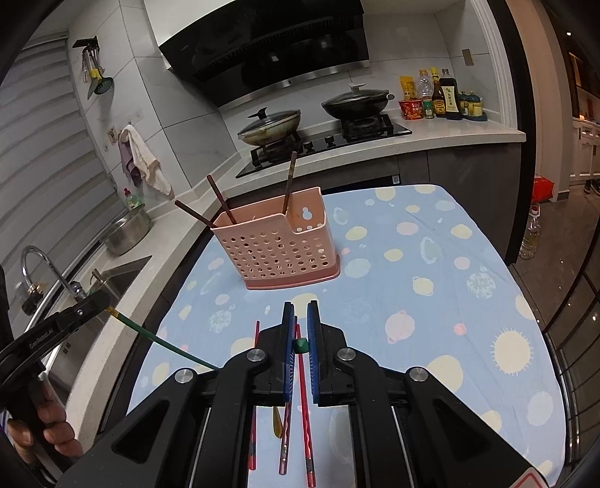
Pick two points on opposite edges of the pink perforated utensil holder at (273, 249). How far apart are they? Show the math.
Physical size: about 15.9 cm
Opposite edges: (264, 200), (287, 287)
Apparent size = sqrt((287 - 264)^2 + (287 - 200)^2) = 90 px
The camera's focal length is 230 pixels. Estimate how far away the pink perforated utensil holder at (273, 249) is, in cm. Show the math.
Distance from the camera = focal length * physical size / apparent size = 230 * 15.9 / 90 = 40.6 cm
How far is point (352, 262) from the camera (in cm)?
41.3
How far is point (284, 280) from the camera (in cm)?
41.3
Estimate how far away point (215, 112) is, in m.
1.125
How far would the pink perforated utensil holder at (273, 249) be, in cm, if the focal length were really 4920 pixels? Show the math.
Distance from the camera = focal length * physical size / apparent size = 4920 * 15.9 / 90 = 869.2 cm
